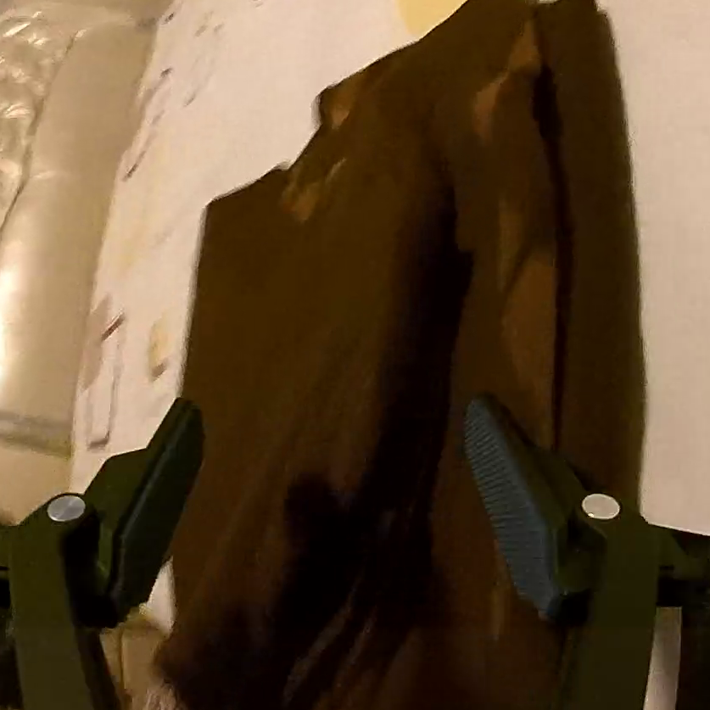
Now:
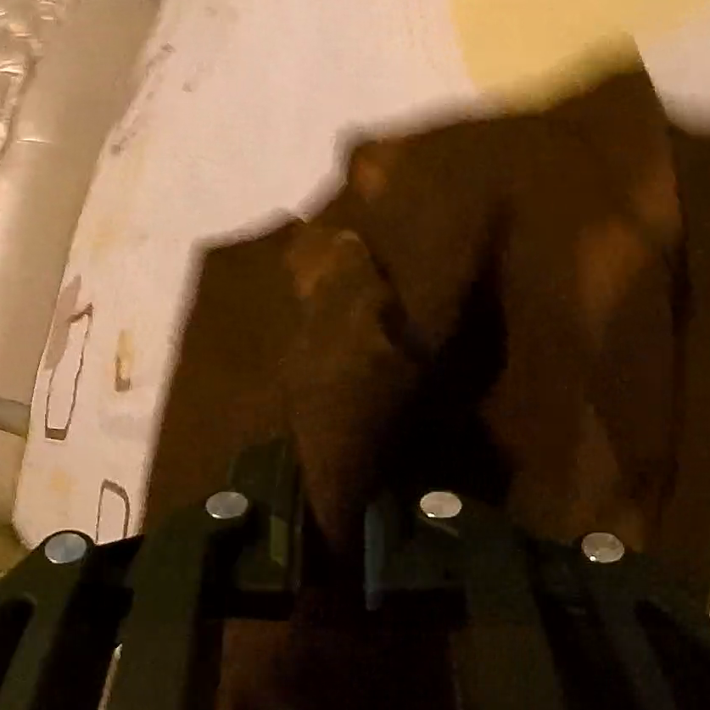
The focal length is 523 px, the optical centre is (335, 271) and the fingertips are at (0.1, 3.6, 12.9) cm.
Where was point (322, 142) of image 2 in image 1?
[304, 115]
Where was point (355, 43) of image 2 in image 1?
[323, 27]
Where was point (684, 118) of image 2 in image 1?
[546, 0]
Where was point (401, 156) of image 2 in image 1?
[356, 90]
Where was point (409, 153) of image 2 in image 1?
[361, 86]
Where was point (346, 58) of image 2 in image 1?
[317, 40]
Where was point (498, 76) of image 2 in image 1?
[429, 23]
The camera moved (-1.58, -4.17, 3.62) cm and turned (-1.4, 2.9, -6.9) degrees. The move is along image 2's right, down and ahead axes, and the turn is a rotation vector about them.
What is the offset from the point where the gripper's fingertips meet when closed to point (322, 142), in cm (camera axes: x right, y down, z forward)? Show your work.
In image 1: (304, 115)
Lens distortion: too large to triangulate
Depth ≈ 27.7 cm
Right of the camera ≈ -0.7 cm
Down from the camera ≈ -7.0 cm
From the fingertips = (right, down, depth) - fingertips = (-0.7, -7.0, 27.7) - (0.1, 3.6, 12.9) = (-0.8, -10.6, 14.8) cm
If I closed now, would that point be between the fingertips? no
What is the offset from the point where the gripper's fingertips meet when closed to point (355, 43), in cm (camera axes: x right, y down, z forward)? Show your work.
In image 1: (323, 27)
Lens distortion: too large to triangulate
Depth ≈ 28.6 cm
Right of the camera ≈ 1.2 cm
Down from the camera ≈ -13.4 cm
From the fingertips = (right, down, depth) - fingertips = (1.2, -13.4, 28.6) - (0.1, 3.6, 12.9) = (1.1, -17.0, 15.7) cm
If I closed now, would that point be between the fingertips? no
